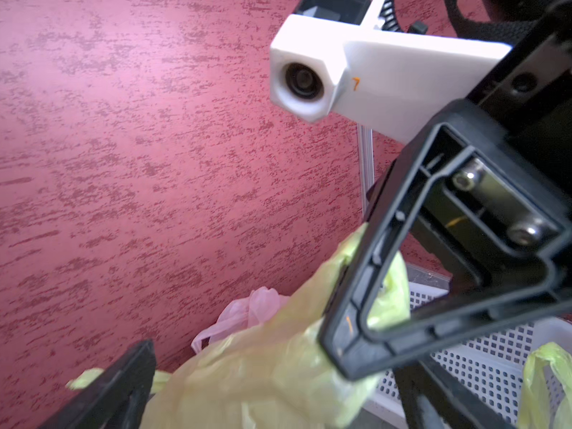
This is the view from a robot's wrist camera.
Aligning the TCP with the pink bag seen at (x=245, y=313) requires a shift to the left.
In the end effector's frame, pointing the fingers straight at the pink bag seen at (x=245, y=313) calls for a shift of 2.1 inches to the left and 11.3 inches down.
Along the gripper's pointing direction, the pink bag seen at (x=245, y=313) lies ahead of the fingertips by 10.7 inches.
